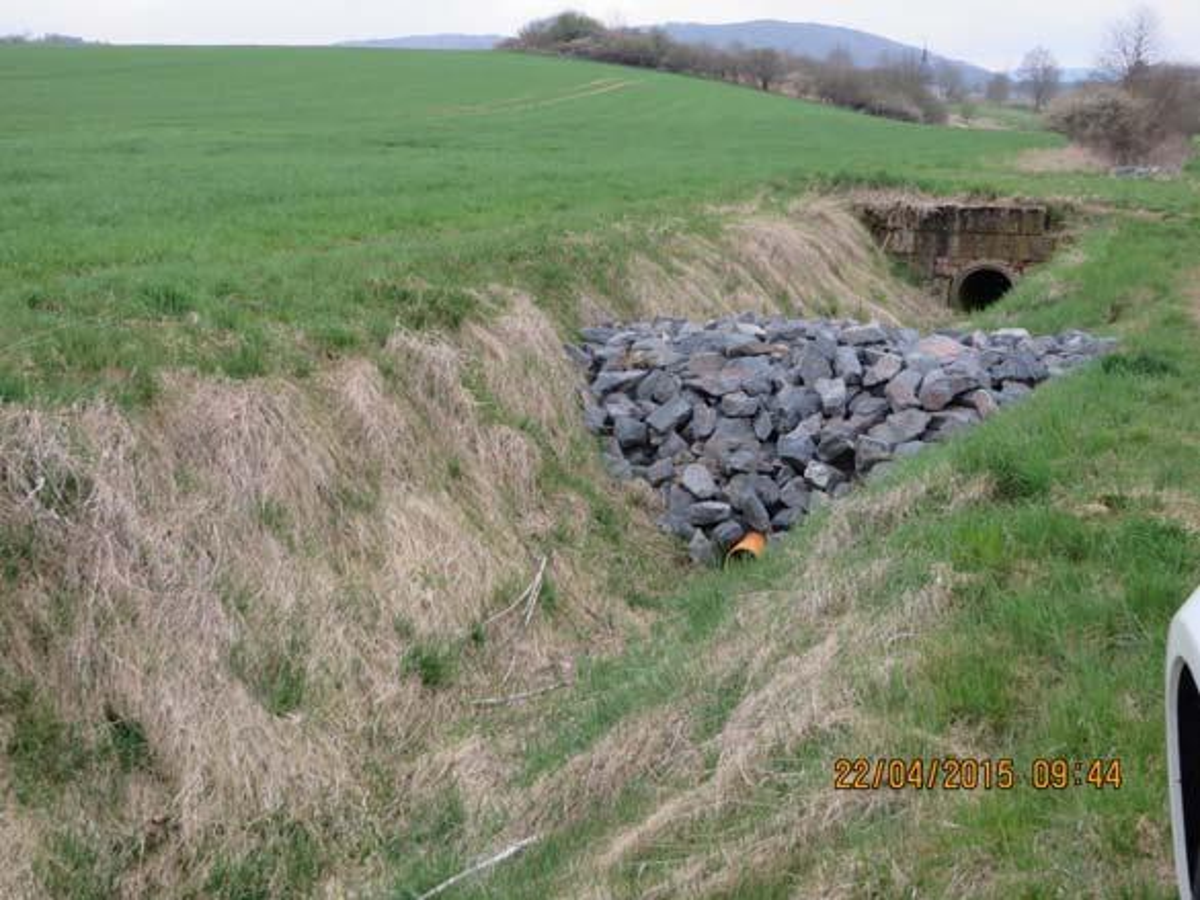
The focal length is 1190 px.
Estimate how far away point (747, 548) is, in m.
9.676
